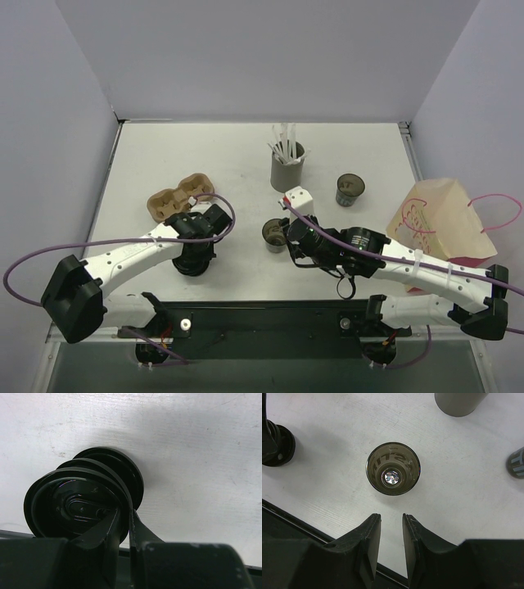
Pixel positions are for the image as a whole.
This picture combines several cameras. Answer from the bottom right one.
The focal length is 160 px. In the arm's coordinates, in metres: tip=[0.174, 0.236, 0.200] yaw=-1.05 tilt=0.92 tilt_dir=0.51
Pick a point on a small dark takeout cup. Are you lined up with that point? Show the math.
Small dark takeout cup: pixel (393, 469)
Spot straight below the gripper: (388, 504)
Gap right in the picture ≈ 0.011 m
Gap up in the picture ≈ 0.077 m
Picture right, in the arm's axes = (cos(yaw), sin(yaw)) = (cos(-1.05), sin(-1.05)) = (0.498, -0.867)
Picture up, in the arm's axes = (-sin(yaw), cos(yaw)) = (0.867, 0.498)
Move = gap right × picture right + gap up × picture up = 0.011 × (0.498, -0.867) + 0.077 × (0.867, 0.498) = (0.072, 0.029) m
New position = tip + move = (0.174, 0.236) + (0.072, 0.029) = (0.246, 0.265) m
Distance to move = √(0.072² + 0.029²) = 0.078 m
Lined up (within 0.02 m)? 0.078 ≥ 0.02, so no
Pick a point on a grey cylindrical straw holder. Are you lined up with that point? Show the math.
Grey cylindrical straw holder: pixel (460, 403)
Spot straight below the gripper: (388, 504)
Gap right in the picture ≈ 0.145 m
Gap up in the picture ≈ 0.207 m
Picture right, in the arm's axes = (cos(yaw), sin(yaw)) = (cos(-1.05), sin(-1.05)) = (0.498, -0.867)
Picture up, in the arm's axes = (-sin(yaw), cos(yaw)) = (0.867, 0.498)
Move = gap right × picture right + gap up × picture up = 0.145 × (0.498, -0.867) + 0.207 × (0.867, 0.498) = (0.252, -0.023) m
New position = tip + move = (0.174, 0.236) + (0.252, -0.023) = (0.426, 0.213) m
Distance to move = √(0.252² + (-0.023)²) = 0.253 m
Lined up (within 0.02 m)? 0.253 ≥ 0.02, so no
